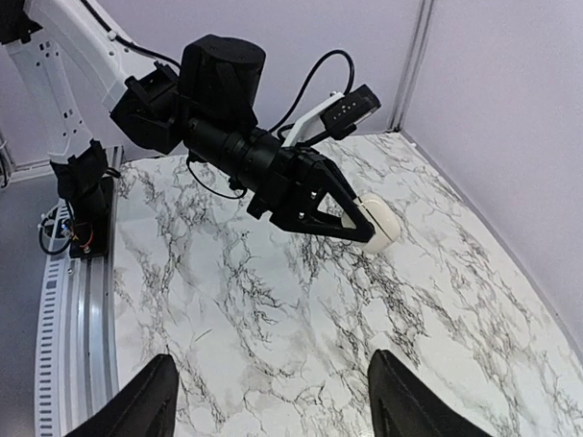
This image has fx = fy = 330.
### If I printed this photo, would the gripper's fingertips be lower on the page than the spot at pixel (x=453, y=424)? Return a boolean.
False

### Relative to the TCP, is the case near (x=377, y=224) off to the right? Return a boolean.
True

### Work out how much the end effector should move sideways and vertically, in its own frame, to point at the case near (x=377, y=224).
Right by 9.6 centimeters, down by 5.5 centimeters

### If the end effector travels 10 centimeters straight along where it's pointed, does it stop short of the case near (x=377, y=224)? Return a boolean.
True

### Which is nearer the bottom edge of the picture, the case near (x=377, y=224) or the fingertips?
The fingertips

